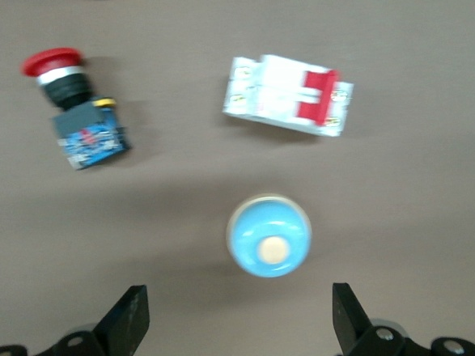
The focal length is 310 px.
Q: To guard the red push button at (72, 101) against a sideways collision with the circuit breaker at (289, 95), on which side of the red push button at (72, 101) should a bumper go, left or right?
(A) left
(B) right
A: B
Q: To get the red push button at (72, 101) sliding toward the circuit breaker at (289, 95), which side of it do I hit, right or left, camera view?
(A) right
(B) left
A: B
